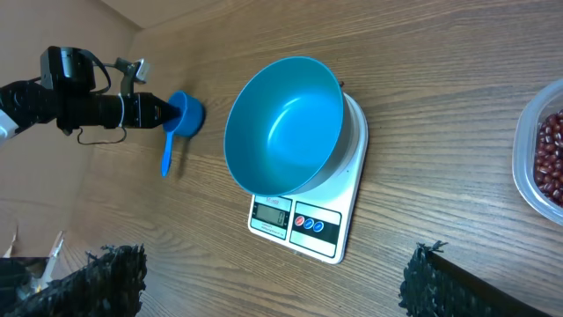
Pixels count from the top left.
### Estimate the real-world distance between point column 477, row 194 and point column 38, row 185. Use a full sentence.
Taking depth into account, point column 477, row 194 and point column 38, row 185 are 1008 millimeters apart.

### Estimate the real-world distance between point column 486, row 163 and point column 465, row 296. Use a full sentence.
Taking depth into account, point column 486, row 163 and point column 465, row 296 are 270 millimeters apart.

### Estimate the real-world distance between point column 439, row 237 and point column 169, row 142. Use a full sentence.
Taking depth into account, point column 439, row 237 and point column 169, row 142 are 484 millimeters apart.

### What's the z-distance of point column 486, row 163 from the camera? Use a full sentence.
By my estimate, point column 486, row 163 is 283 millimeters from the camera.

### What's the distance to point column 25, row 143 from the camera position? Use a full sentence.
Measured from the camera, point column 25, row 143 is 763 millimeters away.

### Depth to point column 477, row 194, please. Use a full sentence.
Point column 477, row 194 lies at roughly 281 millimeters from the camera.

### How far does point column 439, row 237 lie from the point of view of this shot? Use a full sentence.
Point column 439, row 237 appears at a camera distance of 290 millimeters.

